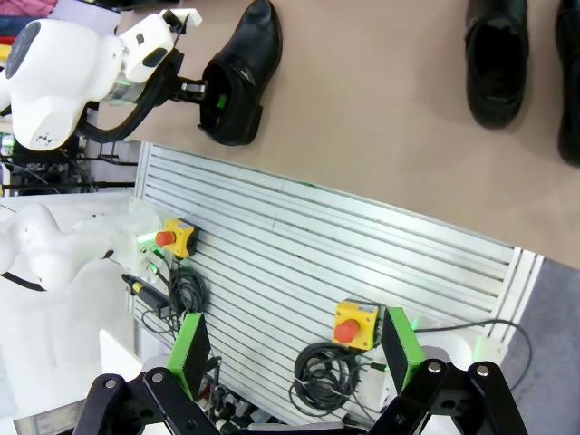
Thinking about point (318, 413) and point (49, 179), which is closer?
point (318, 413)

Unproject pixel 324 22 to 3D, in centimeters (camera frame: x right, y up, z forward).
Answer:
(5.4, 32.8, 46.6)

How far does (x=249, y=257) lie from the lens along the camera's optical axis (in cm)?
75.6

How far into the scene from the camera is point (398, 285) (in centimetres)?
58.9

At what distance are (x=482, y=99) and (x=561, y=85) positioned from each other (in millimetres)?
164

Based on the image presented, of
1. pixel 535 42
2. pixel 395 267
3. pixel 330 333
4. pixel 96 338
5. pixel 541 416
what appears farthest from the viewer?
pixel 96 338

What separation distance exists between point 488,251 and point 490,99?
0.308 metres

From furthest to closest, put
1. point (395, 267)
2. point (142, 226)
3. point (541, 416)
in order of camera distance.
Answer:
point (541, 416)
point (142, 226)
point (395, 267)

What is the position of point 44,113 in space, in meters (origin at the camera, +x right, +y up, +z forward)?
(-0.279, 0.125, 0.284)

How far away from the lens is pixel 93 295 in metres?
1.813

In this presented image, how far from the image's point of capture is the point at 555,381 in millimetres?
1001

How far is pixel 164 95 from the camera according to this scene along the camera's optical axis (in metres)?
0.407

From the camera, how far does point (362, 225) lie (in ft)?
2.017

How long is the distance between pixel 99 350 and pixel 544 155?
2526 millimetres

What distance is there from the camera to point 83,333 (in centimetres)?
180.6

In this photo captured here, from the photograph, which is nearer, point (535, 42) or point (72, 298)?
point (535, 42)

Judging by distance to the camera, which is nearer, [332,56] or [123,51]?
[123,51]

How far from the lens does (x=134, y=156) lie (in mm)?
2133

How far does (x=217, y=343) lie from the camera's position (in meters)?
0.839

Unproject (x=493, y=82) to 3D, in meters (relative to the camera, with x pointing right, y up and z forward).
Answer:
(0.227, 0.160, 0.298)

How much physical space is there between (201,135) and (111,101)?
0.851 ft

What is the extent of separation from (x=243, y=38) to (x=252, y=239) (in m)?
0.432

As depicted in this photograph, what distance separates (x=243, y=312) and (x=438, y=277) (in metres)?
0.462
